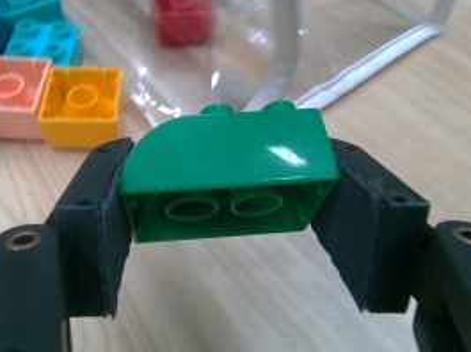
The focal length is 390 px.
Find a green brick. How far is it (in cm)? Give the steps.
Position in the image: (226, 168)
Edge pixels: (120, 178), (337, 162)
Apparent span = √((337 - 120)² + (178 - 162)²) = 218 px
Actual span ≈ 4.3 cm
Distance from the camera = focal length · actual span / apparent span = 390 · 4.3 / 218 = 7.7 cm
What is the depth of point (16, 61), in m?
0.173
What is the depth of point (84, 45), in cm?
21.7
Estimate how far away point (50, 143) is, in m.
0.167
